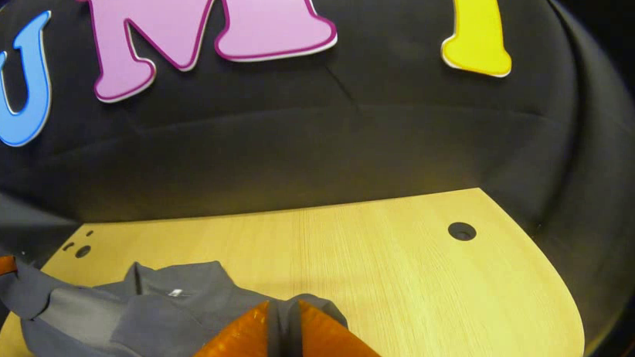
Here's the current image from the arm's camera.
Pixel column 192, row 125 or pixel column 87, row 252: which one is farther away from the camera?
Pixel column 87, row 252
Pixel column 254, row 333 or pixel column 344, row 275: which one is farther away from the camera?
Pixel column 344, row 275
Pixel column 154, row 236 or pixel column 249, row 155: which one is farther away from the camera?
Pixel column 154, row 236
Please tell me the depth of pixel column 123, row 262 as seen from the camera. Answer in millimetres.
359 millimetres
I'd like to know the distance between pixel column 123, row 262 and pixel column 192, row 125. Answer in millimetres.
351 millimetres
